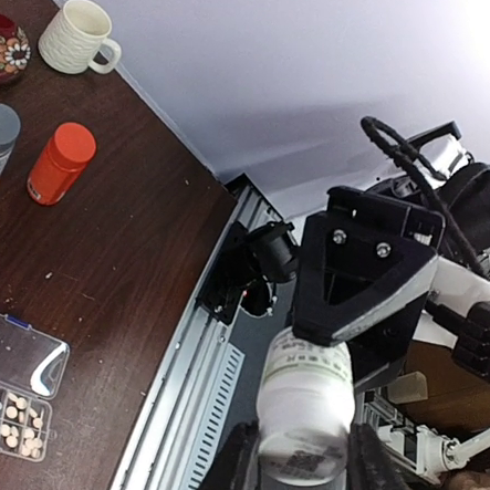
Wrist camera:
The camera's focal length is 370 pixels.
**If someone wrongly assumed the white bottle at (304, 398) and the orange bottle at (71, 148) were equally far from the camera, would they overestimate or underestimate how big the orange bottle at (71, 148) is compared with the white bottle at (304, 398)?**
Underestimate.

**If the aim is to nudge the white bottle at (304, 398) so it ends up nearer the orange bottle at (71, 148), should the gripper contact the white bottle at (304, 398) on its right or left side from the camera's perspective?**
Right.

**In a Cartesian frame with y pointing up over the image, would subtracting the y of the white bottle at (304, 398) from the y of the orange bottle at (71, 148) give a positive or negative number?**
Positive.

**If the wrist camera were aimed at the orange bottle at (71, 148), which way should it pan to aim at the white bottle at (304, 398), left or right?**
Right.

